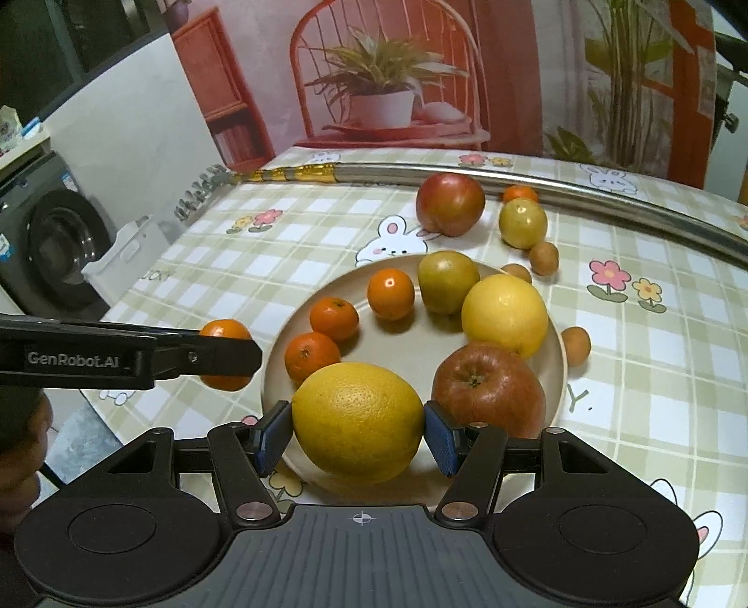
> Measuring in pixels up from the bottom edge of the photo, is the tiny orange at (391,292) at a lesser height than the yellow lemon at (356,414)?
no
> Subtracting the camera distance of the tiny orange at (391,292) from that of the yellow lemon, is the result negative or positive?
negative
